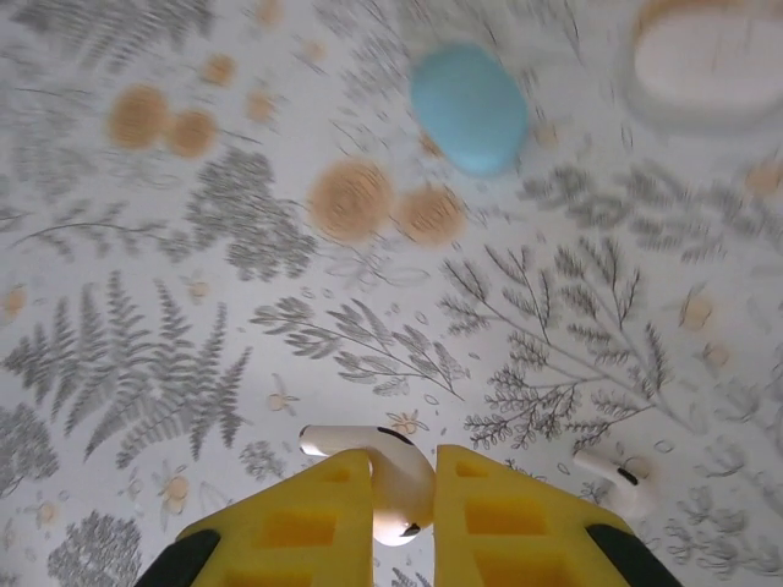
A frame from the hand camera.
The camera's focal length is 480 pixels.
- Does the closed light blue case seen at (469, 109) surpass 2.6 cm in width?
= Yes.
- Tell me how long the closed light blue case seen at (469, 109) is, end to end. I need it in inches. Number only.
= 2.4
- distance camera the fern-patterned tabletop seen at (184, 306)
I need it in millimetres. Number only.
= 251
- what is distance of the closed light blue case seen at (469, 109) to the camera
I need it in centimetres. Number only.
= 20.3
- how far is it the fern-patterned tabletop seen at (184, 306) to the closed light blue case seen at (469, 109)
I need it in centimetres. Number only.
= 17.3
